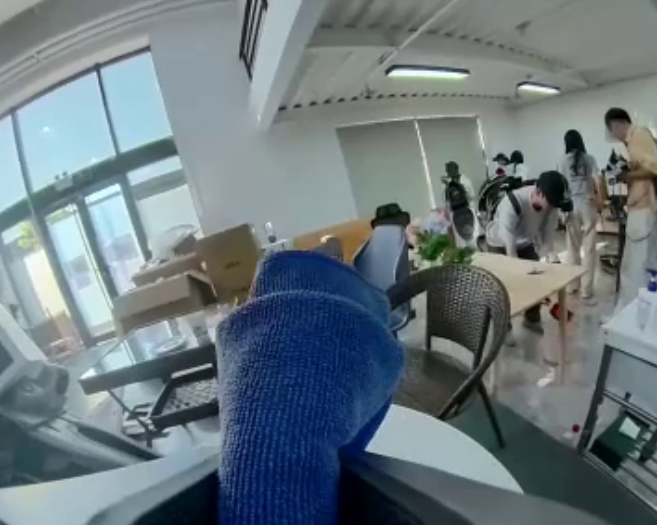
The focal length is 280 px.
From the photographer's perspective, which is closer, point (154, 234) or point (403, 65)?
point (403, 65)

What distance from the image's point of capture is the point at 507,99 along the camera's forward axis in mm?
5306

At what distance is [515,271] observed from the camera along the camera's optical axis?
146.4 cm

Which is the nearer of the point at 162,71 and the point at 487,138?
the point at 162,71

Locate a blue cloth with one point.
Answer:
(294,435)

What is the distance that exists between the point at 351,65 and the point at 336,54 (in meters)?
0.423

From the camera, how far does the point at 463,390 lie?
2.000ft

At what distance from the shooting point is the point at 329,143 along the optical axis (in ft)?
14.509

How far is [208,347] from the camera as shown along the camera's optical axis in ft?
2.693

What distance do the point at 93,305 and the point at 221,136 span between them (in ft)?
11.027

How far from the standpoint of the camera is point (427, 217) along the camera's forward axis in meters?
1.448

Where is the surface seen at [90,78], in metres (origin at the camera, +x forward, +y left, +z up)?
(3.220, 3.625, 3.160)

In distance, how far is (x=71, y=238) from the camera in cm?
334.7

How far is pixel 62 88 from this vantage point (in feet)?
10.025

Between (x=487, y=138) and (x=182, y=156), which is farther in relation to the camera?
(x=487, y=138)

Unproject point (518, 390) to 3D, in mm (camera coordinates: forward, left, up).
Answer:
(1522, -1238, -758)

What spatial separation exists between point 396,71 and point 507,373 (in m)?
3.032

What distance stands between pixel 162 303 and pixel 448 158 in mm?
5469
